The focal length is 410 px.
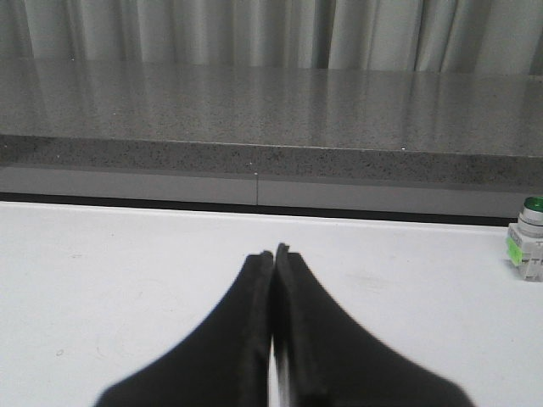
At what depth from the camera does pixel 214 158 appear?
20.34 inches

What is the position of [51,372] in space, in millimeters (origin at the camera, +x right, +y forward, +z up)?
(-166, 315, -141)

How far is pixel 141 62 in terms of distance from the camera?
110.8 centimetres

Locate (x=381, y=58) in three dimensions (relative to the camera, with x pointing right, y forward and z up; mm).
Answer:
(278, 1067, 323)

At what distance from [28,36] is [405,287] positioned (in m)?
1.17

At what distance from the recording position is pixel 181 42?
3.661 ft

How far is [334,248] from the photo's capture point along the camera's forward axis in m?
0.47

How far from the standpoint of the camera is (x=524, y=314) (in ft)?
1.25

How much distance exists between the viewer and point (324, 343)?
0.240ft

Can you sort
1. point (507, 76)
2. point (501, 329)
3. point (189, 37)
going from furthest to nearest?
point (189, 37) > point (507, 76) > point (501, 329)

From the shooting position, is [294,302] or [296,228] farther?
[296,228]

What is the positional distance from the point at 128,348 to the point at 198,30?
0.90m

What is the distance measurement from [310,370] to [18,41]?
4.392 ft

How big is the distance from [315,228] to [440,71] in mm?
751

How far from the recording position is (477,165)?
491 millimetres

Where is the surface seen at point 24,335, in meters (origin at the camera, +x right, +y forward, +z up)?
(-0.206, 0.348, -0.125)

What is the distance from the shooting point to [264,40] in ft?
3.54

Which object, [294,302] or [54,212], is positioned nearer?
[294,302]

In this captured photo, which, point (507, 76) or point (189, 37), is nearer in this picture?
point (507, 76)

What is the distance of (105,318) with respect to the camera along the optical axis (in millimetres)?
368

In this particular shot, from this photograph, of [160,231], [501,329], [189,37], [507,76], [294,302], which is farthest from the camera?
[189,37]

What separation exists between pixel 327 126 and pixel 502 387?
0.37 meters
